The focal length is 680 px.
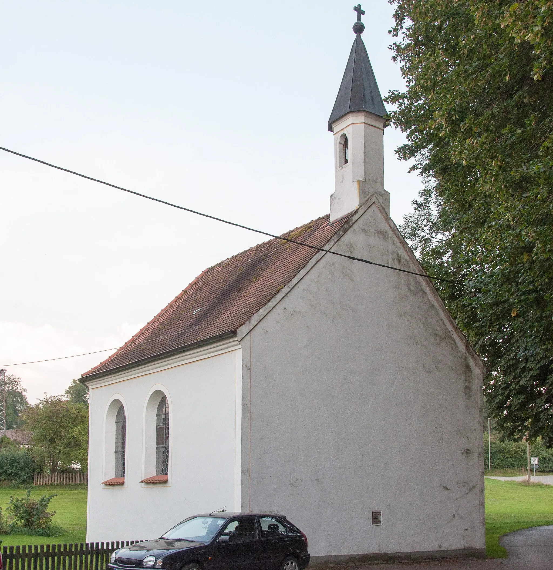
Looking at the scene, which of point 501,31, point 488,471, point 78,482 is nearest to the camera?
point 501,31

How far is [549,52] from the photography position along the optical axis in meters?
12.1

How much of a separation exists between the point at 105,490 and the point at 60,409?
37547 mm

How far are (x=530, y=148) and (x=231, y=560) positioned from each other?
10.3 metres

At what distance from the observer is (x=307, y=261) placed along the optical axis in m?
16.1

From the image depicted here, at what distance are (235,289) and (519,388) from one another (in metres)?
11.2

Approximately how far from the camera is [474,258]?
51.7 ft

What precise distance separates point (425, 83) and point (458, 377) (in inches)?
304

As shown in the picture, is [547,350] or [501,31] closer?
[501,31]

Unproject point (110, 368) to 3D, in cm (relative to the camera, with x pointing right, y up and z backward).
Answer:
(-518, -259, -2119)

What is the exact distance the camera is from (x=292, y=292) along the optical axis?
51.9ft

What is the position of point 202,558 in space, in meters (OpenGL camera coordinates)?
(-1.22, -4.51, -11.25)

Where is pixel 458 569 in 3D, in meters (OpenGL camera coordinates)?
(4.07, -6.34, -15.20)

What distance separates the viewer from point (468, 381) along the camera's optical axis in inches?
730

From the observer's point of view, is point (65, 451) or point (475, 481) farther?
point (65, 451)

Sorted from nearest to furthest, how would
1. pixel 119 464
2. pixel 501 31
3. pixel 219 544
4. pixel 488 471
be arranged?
pixel 219 544, pixel 501 31, pixel 119 464, pixel 488 471

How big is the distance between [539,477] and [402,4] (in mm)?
54474

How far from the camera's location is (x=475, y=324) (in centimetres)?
1959

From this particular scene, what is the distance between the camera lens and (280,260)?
18.2 meters

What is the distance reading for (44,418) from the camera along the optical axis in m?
55.7

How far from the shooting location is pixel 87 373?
921 inches

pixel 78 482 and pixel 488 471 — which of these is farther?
pixel 488 471

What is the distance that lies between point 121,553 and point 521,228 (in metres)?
9.48
